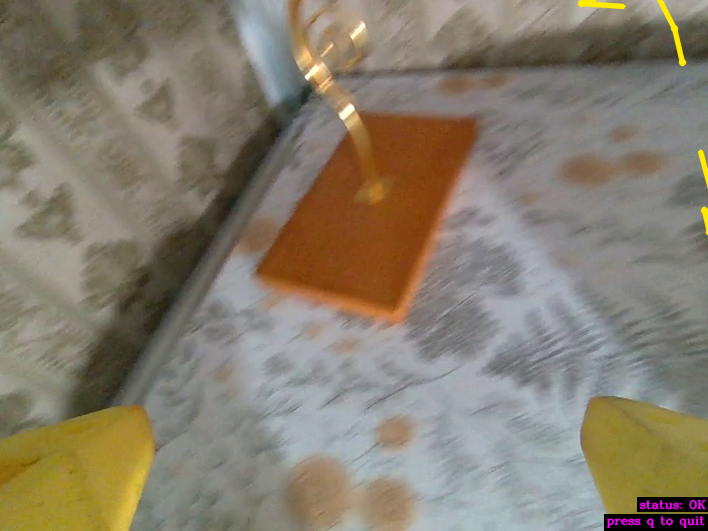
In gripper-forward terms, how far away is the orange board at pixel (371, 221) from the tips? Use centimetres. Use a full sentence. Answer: The approach-axis offset between the TCP and the orange board at pixel (371, 221) is 24.7 cm.
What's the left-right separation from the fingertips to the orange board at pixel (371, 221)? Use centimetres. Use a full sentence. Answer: The side offset from the fingertips to the orange board at pixel (371, 221) works out to 0.8 cm right.
